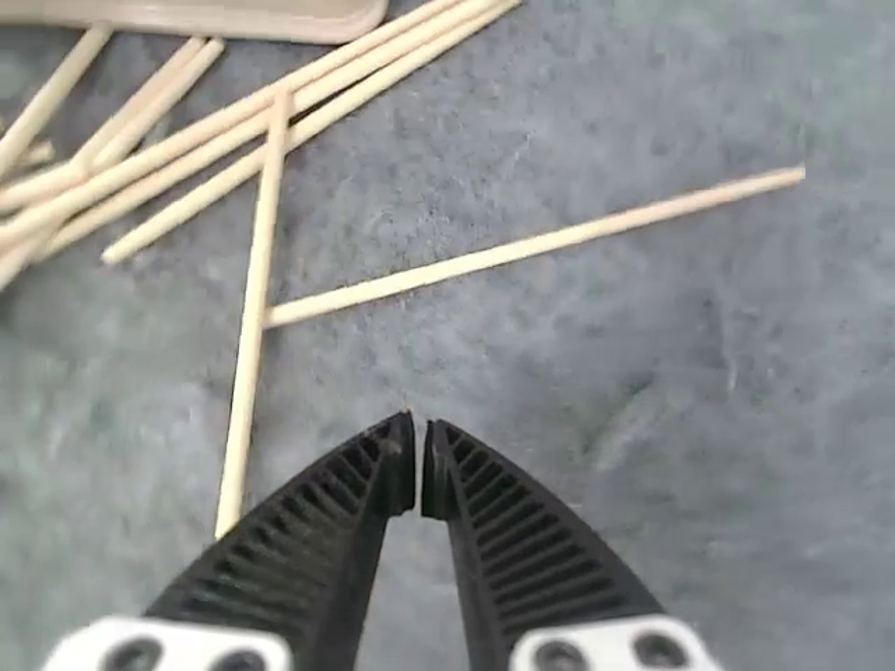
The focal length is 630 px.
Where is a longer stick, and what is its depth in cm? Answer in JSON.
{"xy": [424, 276], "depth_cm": 20.1}
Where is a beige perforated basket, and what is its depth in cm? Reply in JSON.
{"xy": [325, 21], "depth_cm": 21.0}
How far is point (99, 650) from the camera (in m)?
0.07
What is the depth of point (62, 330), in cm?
18.7
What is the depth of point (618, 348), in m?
0.20
